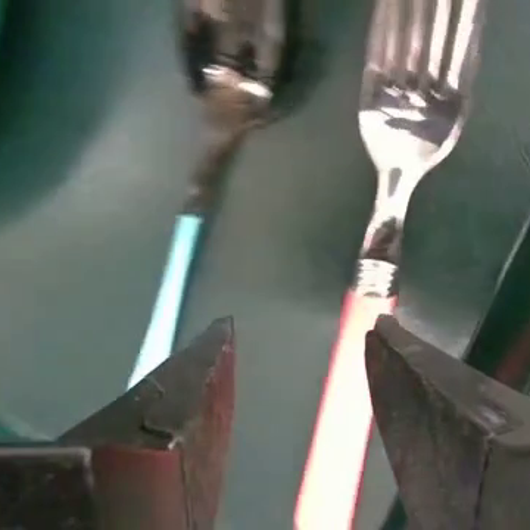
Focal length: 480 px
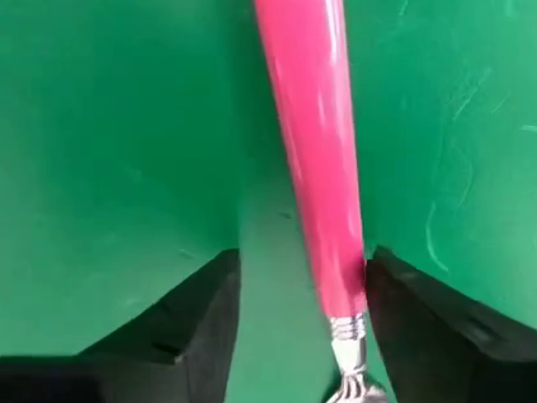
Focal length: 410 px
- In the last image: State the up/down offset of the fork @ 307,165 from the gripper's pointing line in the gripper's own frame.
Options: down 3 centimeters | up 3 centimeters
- up 3 centimeters
